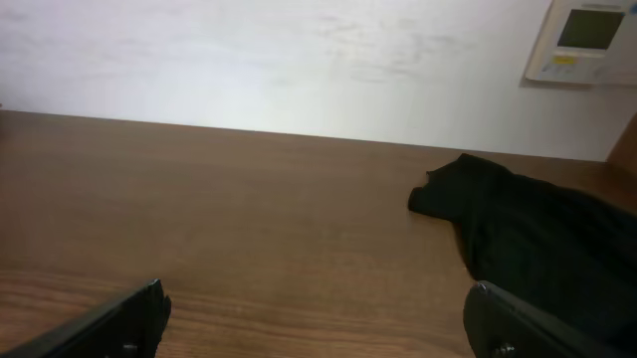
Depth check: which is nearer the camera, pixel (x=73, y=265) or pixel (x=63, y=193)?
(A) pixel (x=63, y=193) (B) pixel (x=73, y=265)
B
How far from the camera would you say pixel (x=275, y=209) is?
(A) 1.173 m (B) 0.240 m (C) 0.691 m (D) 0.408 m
D
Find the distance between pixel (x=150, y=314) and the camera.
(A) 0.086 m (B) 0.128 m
A
